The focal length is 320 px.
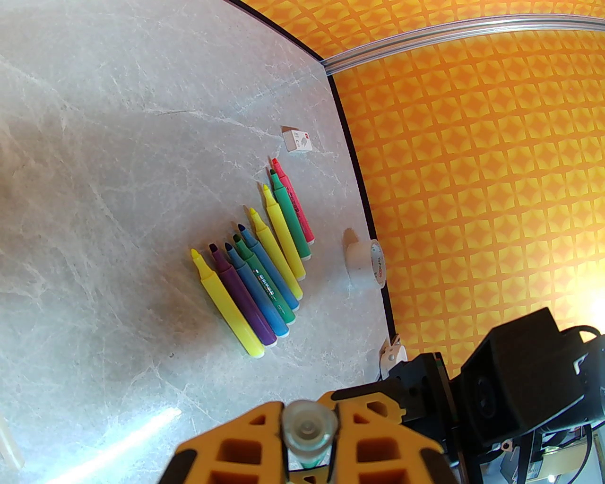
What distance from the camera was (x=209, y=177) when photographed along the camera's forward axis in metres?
0.292

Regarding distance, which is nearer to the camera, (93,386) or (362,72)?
(93,386)

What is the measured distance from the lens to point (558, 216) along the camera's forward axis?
1.801ft

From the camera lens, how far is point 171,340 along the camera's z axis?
0.226m

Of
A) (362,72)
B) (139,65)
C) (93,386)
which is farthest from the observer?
(362,72)

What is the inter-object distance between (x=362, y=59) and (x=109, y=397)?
82.6cm

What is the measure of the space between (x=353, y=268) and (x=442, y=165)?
35.8cm

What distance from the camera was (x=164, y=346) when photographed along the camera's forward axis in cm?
21.8

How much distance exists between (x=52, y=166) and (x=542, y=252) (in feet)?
2.832

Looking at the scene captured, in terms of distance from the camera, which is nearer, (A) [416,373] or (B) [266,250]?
(A) [416,373]

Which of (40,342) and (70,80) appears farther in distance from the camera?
(70,80)

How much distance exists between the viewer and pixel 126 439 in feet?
0.546

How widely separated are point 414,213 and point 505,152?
0.281 metres

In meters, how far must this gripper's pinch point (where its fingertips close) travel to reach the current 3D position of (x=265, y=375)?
0.239

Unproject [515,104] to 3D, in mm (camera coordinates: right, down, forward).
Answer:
(506, -354, 543)

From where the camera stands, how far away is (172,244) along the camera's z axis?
0.797ft

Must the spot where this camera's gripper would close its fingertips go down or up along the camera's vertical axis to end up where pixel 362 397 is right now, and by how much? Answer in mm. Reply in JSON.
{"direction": "down", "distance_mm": 28}

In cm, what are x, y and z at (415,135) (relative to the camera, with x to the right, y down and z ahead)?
(27.3, -28.3, 68.1)

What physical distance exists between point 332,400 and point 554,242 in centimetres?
73.0

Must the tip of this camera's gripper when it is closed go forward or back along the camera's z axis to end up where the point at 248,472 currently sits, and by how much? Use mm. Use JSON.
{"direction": "back", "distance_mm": 37}

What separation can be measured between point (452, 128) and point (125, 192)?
2.277ft

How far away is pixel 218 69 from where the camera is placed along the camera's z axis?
0.323 metres

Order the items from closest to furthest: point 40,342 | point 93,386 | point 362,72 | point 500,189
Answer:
point 40,342 → point 93,386 → point 500,189 → point 362,72

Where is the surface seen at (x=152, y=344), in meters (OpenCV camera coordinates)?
(-0.109, 0.067, 0.209)

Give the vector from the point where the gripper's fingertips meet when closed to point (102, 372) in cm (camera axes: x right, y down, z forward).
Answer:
(-12.6, 3.2, 7.6)

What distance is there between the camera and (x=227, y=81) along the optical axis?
335mm

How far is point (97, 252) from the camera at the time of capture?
0.596ft
